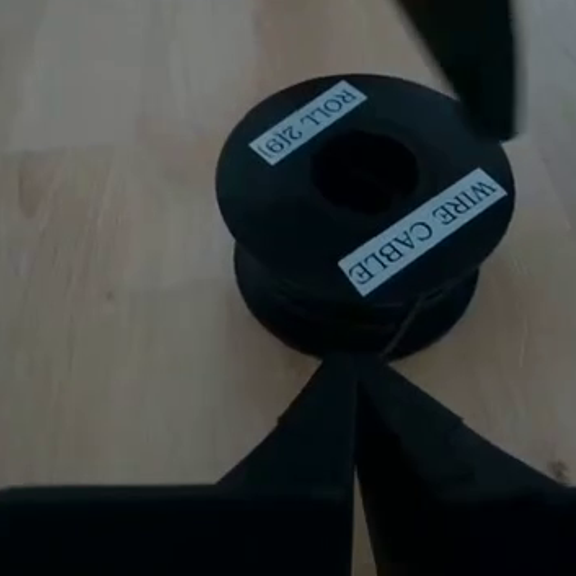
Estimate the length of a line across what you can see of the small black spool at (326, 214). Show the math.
Actual span ~ 6.2 cm
Opposite edges: (221, 210), (509, 222)
Span in pixels = sqrt((509 - 221)**2 + (222 - 210)**2) = 288 px
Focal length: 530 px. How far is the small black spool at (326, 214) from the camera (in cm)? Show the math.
Depth = focal length * actual span / span in pixels = 530 * 6.2 / 288 = 11.4 cm
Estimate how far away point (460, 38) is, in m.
0.089
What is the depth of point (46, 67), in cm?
19.5
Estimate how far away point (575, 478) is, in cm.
11.6
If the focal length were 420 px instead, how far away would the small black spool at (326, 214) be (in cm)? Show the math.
Depth = focal length * actual span / span in pixels = 420 * 6.2 / 288 = 9.0 cm
